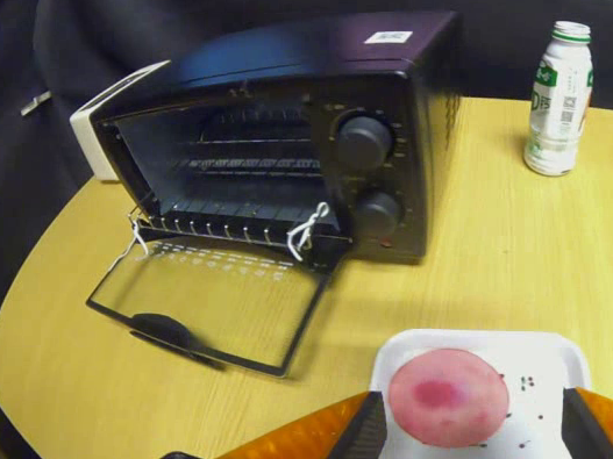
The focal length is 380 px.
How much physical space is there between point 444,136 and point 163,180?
1.079 ft

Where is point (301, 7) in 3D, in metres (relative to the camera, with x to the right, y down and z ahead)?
(-0.064, -0.472, 0.620)

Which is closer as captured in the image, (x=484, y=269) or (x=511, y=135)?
(x=484, y=269)

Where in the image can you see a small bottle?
(561, 98)

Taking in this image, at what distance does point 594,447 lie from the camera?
70mm

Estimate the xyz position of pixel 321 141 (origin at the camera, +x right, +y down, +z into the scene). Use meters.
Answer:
(0.007, -0.067, 0.255)

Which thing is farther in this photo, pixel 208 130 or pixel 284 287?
pixel 208 130

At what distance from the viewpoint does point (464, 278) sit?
0.304m

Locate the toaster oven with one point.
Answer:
(306,140)

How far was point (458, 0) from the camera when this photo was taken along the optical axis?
0.522 meters

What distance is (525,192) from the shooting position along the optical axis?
0.357m

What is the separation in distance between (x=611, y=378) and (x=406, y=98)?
10.54 inches

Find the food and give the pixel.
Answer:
[449,396]

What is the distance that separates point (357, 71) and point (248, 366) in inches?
9.44

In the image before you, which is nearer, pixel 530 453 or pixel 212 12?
pixel 530 453

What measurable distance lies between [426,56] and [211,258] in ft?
1.044

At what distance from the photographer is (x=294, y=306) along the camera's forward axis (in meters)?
0.342

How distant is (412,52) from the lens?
221 mm

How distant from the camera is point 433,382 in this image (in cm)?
24.1

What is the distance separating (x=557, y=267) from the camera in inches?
10.86
